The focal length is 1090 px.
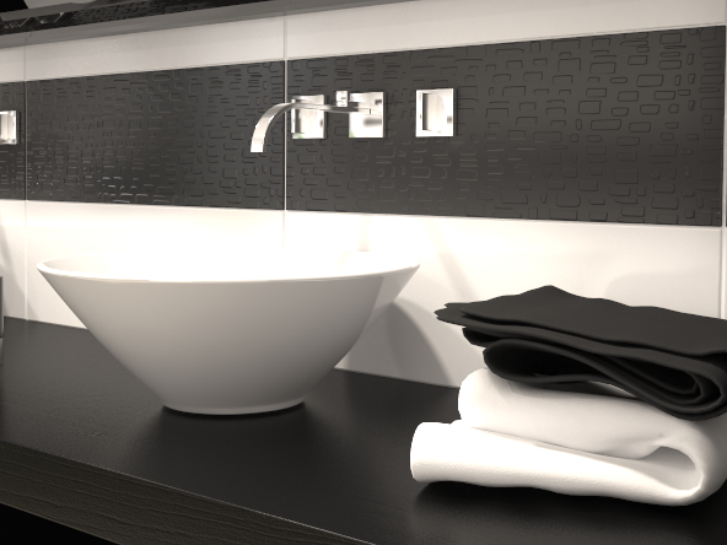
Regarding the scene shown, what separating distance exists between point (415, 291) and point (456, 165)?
228 millimetres

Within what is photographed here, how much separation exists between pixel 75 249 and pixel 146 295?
3.71 ft

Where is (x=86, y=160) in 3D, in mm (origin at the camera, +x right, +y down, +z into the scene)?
(-605, -248, 2434)

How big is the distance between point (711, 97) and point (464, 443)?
24.6 inches

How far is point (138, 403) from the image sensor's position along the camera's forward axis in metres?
1.68

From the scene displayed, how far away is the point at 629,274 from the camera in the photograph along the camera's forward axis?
156 cm

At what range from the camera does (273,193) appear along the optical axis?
2049 millimetres

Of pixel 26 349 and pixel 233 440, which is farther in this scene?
pixel 26 349

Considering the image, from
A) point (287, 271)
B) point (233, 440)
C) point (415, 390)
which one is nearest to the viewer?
point (233, 440)

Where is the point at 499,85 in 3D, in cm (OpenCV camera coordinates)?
(21, -30, 169)

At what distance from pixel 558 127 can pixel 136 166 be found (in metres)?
1.03

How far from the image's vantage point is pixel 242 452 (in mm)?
1381

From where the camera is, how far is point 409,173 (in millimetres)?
1827

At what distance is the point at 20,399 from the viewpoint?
5.61 ft

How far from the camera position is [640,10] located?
5.00 ft

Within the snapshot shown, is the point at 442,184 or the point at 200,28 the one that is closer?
the point at 442,184

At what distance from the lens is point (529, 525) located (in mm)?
1083

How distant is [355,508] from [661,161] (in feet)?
2.29

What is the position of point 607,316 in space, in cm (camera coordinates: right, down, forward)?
(30, 5, 131)

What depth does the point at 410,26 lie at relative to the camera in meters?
1.81

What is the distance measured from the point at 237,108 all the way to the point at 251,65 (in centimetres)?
9

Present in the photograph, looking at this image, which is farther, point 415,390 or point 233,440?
point 415,390

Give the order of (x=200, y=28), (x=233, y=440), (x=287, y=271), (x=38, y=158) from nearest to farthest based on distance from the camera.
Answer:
(x=233, y=440) → (x=287, y=271) → (x=200, y=28) → (x=38, y=158)
